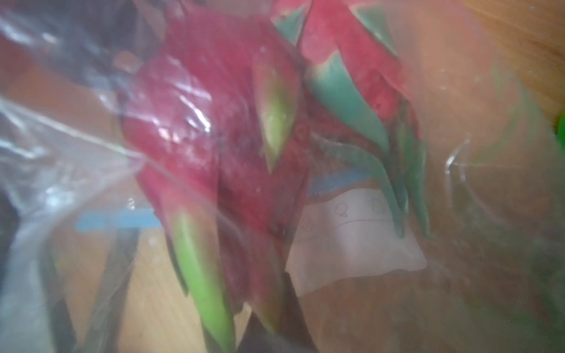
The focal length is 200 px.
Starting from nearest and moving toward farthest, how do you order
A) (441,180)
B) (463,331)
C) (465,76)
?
(463,331)
(441,180)
(465,76)

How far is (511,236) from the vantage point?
136mm

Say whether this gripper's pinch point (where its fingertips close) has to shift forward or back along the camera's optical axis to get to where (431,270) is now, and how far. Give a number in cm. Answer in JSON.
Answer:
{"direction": "forward", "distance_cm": 4.2}

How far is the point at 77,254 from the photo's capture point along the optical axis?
187 mm

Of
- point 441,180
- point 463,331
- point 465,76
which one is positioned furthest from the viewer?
point 465,76

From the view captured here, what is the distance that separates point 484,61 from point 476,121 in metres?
0.059

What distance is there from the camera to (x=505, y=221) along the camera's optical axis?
0.139 metres

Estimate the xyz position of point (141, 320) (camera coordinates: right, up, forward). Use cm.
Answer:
(-11.0, -11.2, 16.0)

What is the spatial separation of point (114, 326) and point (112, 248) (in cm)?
6.0

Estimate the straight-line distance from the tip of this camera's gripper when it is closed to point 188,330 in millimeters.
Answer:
109

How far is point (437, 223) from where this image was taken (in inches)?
5.72

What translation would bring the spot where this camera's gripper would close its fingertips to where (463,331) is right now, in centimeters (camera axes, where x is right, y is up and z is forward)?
(11.8, -4.3, 3.0)

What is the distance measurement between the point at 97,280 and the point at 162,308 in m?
0.071

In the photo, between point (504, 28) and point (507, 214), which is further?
point (504, 28)

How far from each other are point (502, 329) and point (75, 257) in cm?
33.6

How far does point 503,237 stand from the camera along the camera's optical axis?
0.136 meters

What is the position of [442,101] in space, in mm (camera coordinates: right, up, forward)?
(144, 57, 171)

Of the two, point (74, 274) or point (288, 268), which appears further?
point (74, 274)

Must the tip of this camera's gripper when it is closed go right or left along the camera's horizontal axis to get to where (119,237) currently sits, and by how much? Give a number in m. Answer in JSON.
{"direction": "left", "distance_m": 0.147}

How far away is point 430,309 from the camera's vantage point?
0.430 feet

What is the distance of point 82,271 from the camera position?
0.181 metres

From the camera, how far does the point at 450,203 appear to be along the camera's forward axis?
148 millimetres

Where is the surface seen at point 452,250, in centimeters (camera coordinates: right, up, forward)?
(12.4, -5.1, 13.9)

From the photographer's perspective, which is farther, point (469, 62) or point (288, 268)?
point (469, 62)

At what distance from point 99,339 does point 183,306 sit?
0.075 metres

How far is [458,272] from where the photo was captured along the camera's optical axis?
0.134m

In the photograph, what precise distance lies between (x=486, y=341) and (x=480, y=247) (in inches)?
2.05
